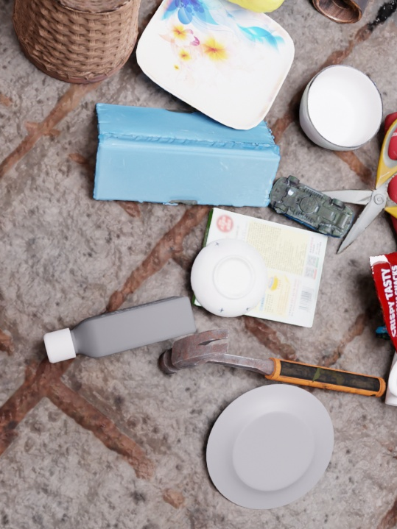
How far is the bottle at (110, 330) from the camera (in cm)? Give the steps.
Endpoints: (46, 349), (192, 312)
True span ≈ 18.5 cm
Apparent span = √((192 - 46)² + (349 - 312)²) = 151 px
Focal length ≈ 680 px
Depth = focal length · true span / apparent span = 680 · 18.5 / 151 = 83.3 cm
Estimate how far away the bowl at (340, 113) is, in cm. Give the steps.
Endpoints: (340, 64), (340, 151)
True span ≈ 12.0 cm
Apparent span = 151 - 64 = 87 px
Depth = focal length · true span / apparent span = 680 · 12.0 / 87 = 93.8 cm
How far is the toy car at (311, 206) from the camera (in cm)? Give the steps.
Endpoints: (271, 188), (350, 227)
True span ≈ 12.2 cm
Apparent span = √((350 - 271)² + (227 - 188)²) = 88 px
Depth = focal length · true span / apparent span = 680 · 12.2 / 88 = 94.3 cm
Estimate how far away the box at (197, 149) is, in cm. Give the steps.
Endpoints: (97, 150), (280, 160)
True span ≈ 24.1 cm
Apparent span = √((280 - 97)² + (160 - 150)²) = 183 px
Depth = focal length · true span / apparent span = 680 · 24.1 / 183 = 89.6 cm
